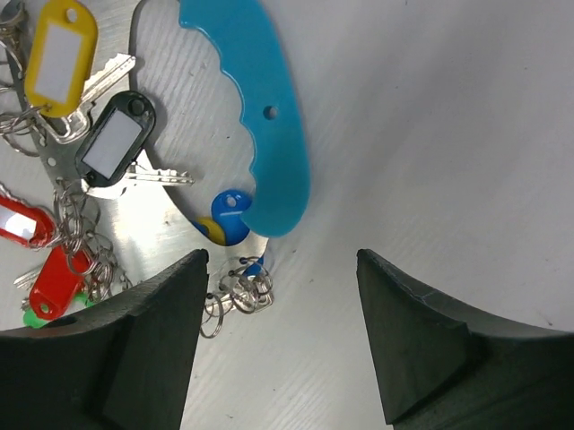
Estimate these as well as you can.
Quick one: depth of the spot at (498, 140)?

16.9 cm.

please estimate depth for the spot at (233, 392)

22.4 cm.

am i right that the spot at (135, 319) is further from camera than the spot at (291, 352)
(Y/N)

N.

